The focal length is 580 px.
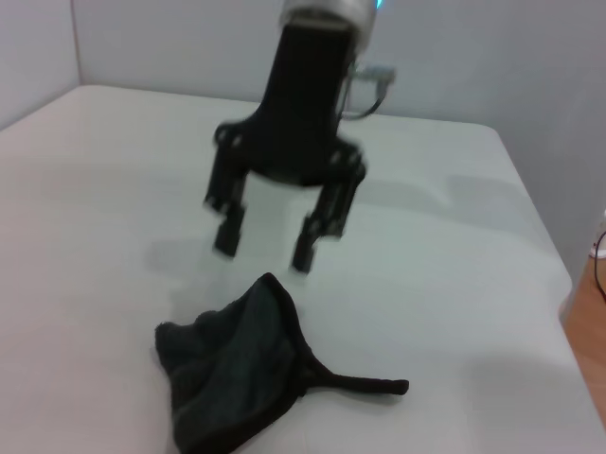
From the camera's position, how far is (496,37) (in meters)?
0.778

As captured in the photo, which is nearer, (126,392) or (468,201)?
(126,392)

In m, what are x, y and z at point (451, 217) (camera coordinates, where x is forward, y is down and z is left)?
(0.576, -0.013, -0.154)

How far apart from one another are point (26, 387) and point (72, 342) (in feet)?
0.140

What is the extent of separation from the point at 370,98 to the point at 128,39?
1.166 ft

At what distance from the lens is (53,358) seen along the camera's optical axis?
366mm

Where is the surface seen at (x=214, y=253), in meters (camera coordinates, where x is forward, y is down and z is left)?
(0.485, 0.020, 0.069)

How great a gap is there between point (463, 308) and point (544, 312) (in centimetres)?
6.3

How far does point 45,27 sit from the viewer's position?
752mm

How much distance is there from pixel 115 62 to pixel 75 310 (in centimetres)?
53.9

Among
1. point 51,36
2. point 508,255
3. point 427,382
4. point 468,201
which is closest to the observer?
point 427,382

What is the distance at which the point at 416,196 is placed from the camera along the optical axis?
0.612 metres

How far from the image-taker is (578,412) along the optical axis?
0.358m

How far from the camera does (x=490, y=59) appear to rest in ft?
2.600

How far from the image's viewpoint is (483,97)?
82.0 cm

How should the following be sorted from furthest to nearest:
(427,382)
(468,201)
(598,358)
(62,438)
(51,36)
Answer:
1. (598,358)
2. (51,36)
3. (468,201)
4. (427,382)
5. (62,438)

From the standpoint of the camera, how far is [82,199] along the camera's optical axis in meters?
0.551

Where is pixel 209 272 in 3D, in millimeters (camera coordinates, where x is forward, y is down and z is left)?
(460, 35, 70)

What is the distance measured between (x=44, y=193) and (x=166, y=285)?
0.196 metres

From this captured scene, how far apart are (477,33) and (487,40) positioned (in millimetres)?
16

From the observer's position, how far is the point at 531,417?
1.156ft

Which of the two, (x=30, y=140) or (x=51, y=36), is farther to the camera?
(x=51, y=36)

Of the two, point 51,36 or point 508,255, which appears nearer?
point 508,255
